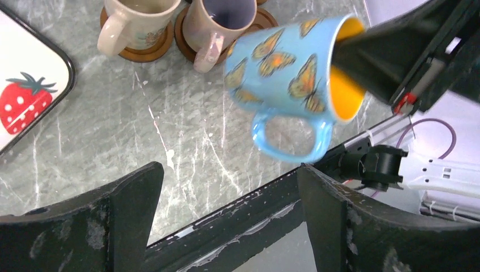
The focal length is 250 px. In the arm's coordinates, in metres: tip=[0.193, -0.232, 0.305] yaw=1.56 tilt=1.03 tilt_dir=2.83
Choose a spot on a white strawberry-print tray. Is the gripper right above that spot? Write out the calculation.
White strawberry-print tray: at (37, 73)
Spot straight below the gripper: (158, 157)
Offset right in the picture ≈ -0.169 m
Offset up in the picture ≈ 0.116 m
Picture right, in the arm's axes = (cos(yaw), sin(yaw)) = (cos(1.56), sin(1.56)) = (0.011, 1.000)
Picture up, in the arm's axes = (-sin(yaw), cos(yaw)) = (-1.000, 0.011)
Move = offset right * picture right + offset up * picture up = -0.169 * (0.011, 1.000) + 0.116 * (-1.000, 0.011) = (-0.118, -0.168) m
New position = tip + move = (0.193, -0.232) + (-0.118, -0.168) = (0.075, -0.400) m
Distance to move = sqrt((-0.118)^2 + (-0.168)^2) = 0.205 m
Lined up (within 0.02 m)? 0.205 >= 0.02, so no
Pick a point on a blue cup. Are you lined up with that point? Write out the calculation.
Blue cup: at (284, 82)
Spot straight below the gripper: (158, 157)
Offset right in the picture ≈ 0.057 m
Offset up in the picture ≈ 0.066 m
Picture right, in the arm's axes = (cos(yaw), sin(yaw)) = (cos(1.56), sin(1.56)) = (0.011, 1.000)
Picture up, in the arm's axes = (-sin(yaw), cos(yaw)) = (-1.000, 0.011)
Move = offset right * picture right + offset up * picture up = 0.057 * (0.011, 1.000) + 0.066 * (-1.000, 0.011) = (-0.065, 0.058) m
New position = tip + move = (0.193, -0.232) + (-0.065, 0.058) = (0.128, -0.174) m
Distance to move = sqrt((-0.065)^2 + 0.058^2) = 0.087 m
Lined up (within 0.02 m)? 0.087 >= 0.02, so no
